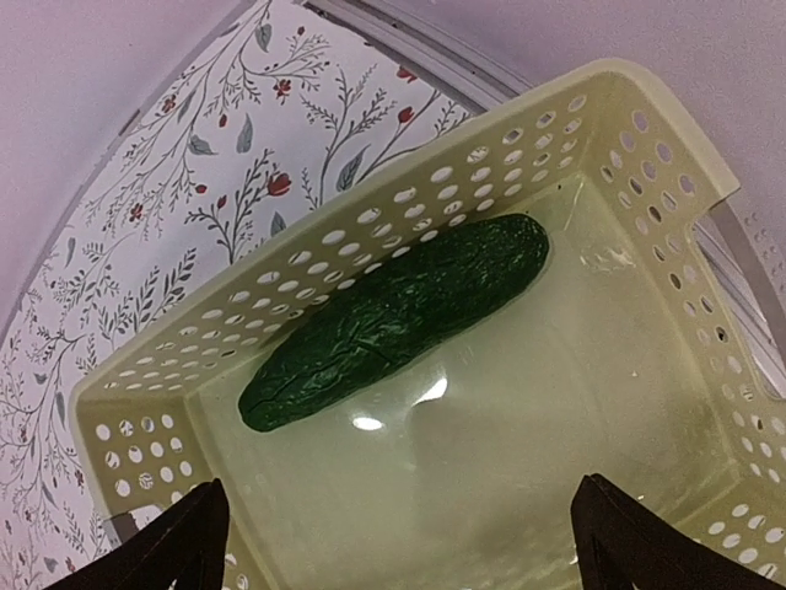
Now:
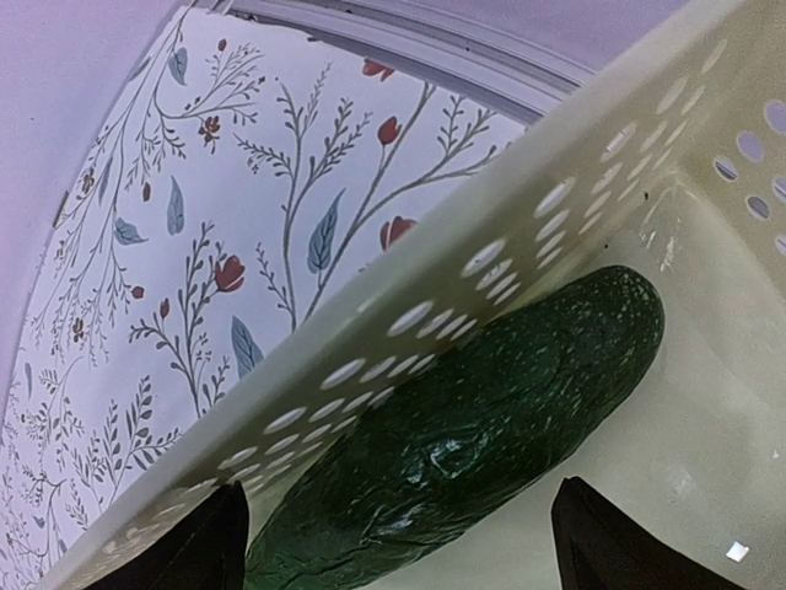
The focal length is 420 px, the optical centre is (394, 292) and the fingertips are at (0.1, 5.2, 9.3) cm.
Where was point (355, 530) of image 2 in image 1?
[342, 339]
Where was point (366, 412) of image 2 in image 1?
[361, 277]
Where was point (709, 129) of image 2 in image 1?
[595, 149]
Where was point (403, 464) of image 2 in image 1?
[381, 294]
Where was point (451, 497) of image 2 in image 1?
[407, 317]
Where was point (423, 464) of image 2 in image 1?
[392, 295]
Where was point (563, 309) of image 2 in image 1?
[484, 226]
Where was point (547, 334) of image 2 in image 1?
[473, 236]
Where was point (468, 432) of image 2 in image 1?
[421, 277]
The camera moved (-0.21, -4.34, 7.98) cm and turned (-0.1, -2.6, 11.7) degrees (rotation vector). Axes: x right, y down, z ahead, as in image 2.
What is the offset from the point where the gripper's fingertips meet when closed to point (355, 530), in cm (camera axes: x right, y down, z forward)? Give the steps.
In image 1: (342, 339)
Lens distortion: too large to triangulate
Depth by eye ≈ 9.7 cm
Right of the camera ≈ -1.0 cm
Down from the camera ≈ 6.2 cm
From the fingertips = (right, down, depth) − fingertips = (-1.0, 6.2, 9.7) − (0.1, 5.2, 9.3) = (-1.1, 1.0, 0.4) cm
Between the fingers? yes
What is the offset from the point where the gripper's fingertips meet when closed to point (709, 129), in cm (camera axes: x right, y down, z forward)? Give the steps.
In image 1: (595, 149)
Lens distortion: too large to triangulate
Depth by eye ≈ 8.7 cm
Right of the camera ≈ 8.7 cm
Down from the camera ≈ -4.5 cm
From the fingertips = (right, down, depth) − fingertips = (8.7, -4.5, 8.7) − (0.1, 5.2, 9.3) = (8.6, -9.7, -0.6) cm
Between the fingers? no
